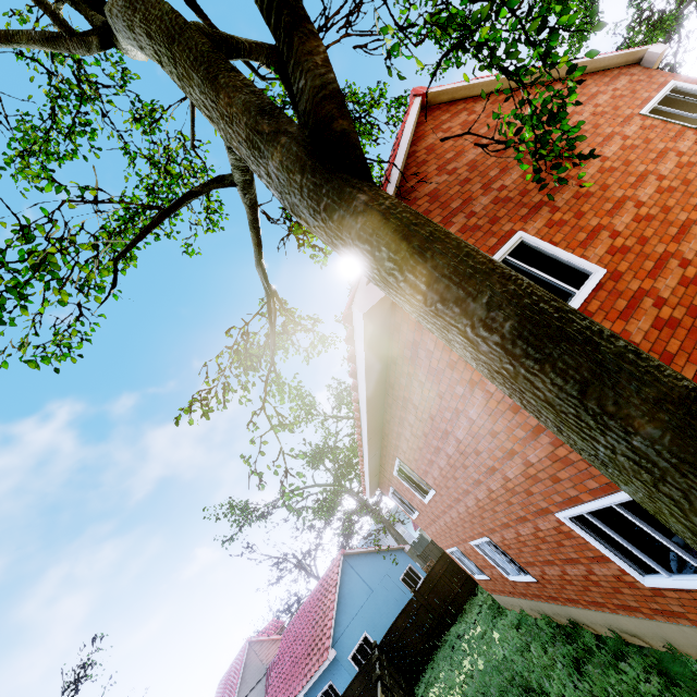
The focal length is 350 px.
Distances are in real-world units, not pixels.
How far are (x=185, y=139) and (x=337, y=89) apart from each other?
9567mm

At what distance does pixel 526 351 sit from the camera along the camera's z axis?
5.57 feet

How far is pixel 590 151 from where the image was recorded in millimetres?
5715

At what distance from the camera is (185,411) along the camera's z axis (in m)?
7.89

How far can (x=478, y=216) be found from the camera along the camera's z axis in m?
6.00

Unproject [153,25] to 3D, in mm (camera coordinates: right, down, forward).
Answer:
(-1654, -2733, 2949)

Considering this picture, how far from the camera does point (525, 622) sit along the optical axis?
11344 mm

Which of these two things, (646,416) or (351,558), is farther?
(351,558)

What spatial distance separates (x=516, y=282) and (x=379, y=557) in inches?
1144

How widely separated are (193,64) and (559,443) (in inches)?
216

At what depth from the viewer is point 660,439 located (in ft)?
4.81

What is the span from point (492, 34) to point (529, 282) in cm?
459

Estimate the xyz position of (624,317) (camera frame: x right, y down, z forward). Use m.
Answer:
(3.72, -0.42, 4.70)

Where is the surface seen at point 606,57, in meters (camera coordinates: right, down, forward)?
(6.29, -7.11, 8.51)

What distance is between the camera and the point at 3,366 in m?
5.77

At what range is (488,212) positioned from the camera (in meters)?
6.03

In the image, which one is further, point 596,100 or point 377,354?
point 596,100

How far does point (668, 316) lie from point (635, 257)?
3.69ft

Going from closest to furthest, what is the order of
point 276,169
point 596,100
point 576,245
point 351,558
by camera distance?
point 276,169
point 576,245
point 596,100
point 351,558

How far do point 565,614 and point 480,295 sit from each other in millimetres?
10839

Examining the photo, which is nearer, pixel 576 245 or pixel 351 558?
pixel 576 245

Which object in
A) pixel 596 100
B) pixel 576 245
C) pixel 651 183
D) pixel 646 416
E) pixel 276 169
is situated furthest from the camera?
pixel 596 100

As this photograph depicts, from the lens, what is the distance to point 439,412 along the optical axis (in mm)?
6316
